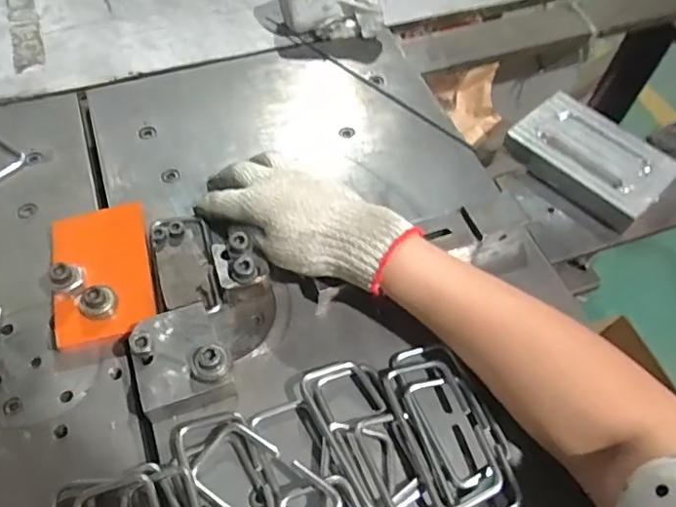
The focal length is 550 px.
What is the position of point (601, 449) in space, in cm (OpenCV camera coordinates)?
(16.6, 12.4, 35.4)

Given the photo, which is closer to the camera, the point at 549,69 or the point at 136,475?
the point at 136,475

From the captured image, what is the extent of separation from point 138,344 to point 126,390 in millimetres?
44

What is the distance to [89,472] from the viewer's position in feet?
1.247

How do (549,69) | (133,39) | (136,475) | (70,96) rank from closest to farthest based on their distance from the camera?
(136,475), (70,96), (133,39), (549,69)

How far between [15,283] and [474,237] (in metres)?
0.388

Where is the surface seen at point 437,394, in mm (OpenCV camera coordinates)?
(76, 107, 423)

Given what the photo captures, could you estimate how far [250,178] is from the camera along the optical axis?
18.28 inches

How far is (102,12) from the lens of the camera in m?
0.670

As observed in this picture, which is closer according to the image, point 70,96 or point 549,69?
point 70,96

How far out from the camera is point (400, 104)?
59.8 centimetres

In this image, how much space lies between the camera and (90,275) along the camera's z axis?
1.485ft

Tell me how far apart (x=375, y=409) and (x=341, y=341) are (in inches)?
2.39

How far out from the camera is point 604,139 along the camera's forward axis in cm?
55.7

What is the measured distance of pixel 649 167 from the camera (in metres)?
0.537

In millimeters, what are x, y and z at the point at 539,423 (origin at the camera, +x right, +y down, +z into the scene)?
(137, 115, 377)

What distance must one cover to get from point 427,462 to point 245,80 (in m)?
0.436

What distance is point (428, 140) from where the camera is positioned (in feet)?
1.838

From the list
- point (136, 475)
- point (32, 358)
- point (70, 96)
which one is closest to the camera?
point (136, 475)

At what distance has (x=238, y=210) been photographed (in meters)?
0.445

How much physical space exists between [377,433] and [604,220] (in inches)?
11.81

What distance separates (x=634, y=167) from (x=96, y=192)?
51.1 centimetres

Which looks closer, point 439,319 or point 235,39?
point 439,319
